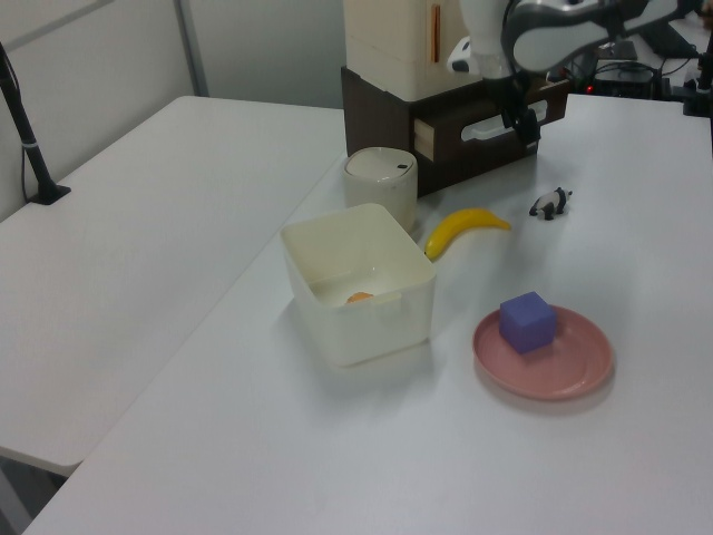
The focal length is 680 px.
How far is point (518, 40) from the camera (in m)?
0.922
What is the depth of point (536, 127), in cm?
112.3
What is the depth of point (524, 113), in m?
1.115
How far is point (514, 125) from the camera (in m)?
1.153
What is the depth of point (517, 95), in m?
1.110
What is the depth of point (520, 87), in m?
1.103
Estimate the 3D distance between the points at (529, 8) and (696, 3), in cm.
20.4
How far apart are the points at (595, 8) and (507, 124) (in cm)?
38.6
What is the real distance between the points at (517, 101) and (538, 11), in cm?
23.0
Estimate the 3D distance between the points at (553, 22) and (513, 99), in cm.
22.5
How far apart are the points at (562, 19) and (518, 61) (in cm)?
8.1
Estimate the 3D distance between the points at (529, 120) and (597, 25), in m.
0.244
